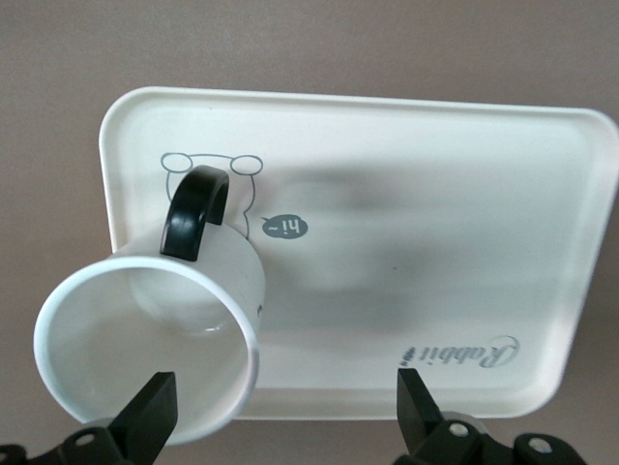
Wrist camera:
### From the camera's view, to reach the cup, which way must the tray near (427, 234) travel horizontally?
left

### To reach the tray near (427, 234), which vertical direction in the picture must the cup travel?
up

